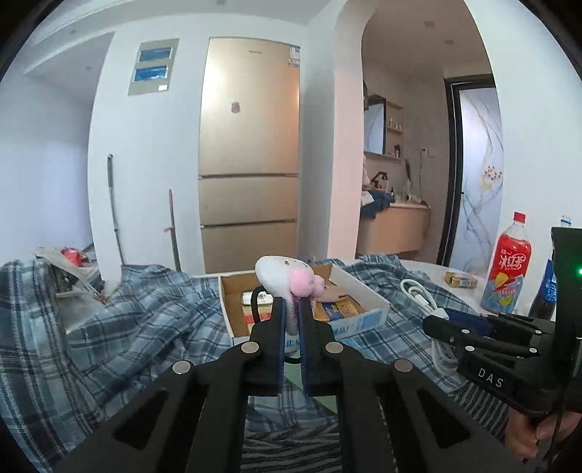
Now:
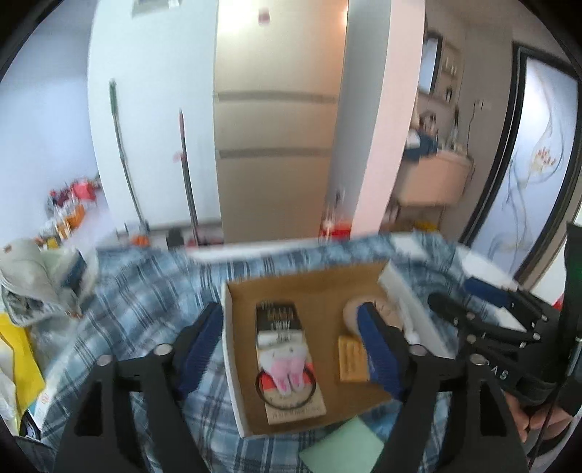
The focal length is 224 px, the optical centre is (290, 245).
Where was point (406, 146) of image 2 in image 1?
[362, 206]
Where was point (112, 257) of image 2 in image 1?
[133, 271]
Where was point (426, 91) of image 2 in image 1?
[379, 154]
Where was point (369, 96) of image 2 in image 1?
[325, 168]
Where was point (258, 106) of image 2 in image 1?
[234, 184]
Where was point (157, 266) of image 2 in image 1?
[168, 279]
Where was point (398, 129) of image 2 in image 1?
[353, 193]
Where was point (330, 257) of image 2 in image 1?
hidden
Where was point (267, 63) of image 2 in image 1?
[239, 148]
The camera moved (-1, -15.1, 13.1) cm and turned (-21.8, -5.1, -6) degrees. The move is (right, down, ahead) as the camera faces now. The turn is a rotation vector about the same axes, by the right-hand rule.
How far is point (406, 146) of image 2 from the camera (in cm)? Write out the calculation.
Same point in image 1: (362, 206)
Lens distortion: too large to triangulate
Depth by eye ≈ 111.5 cm
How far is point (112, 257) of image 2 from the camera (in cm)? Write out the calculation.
Same point in image 1: (133, 271)
Lens distortion: too large to triangulate
Depth by eye ≈ 26.7 cm
